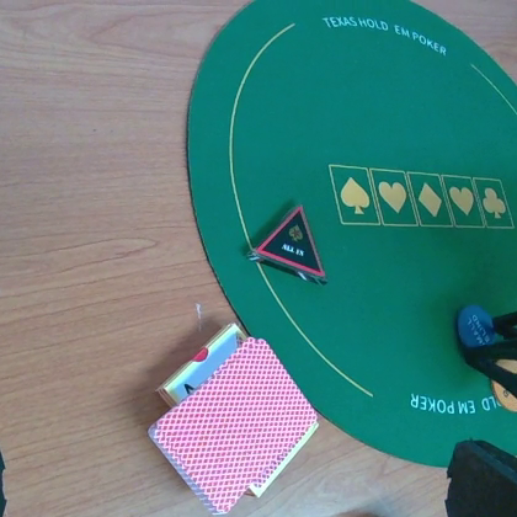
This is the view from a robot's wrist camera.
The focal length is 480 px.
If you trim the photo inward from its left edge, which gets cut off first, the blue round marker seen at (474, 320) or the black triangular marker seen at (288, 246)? the black triangular marker
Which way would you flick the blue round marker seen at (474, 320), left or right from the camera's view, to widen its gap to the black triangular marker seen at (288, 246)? right
